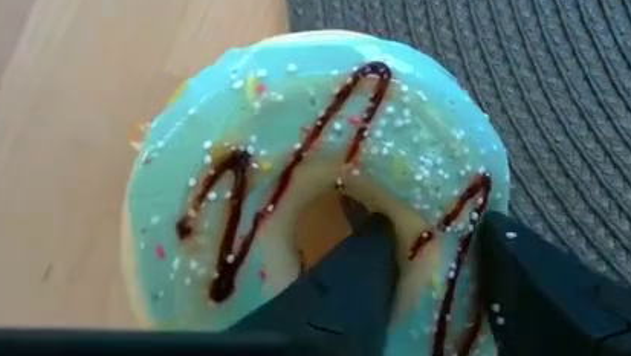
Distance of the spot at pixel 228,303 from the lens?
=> 10 centimeters
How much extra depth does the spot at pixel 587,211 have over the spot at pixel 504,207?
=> 2 centimeters
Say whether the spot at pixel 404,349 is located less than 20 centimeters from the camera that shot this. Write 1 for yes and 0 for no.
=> 1
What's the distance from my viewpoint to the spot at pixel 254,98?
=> 9 centimeters
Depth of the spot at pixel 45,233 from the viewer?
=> 14 centimeters
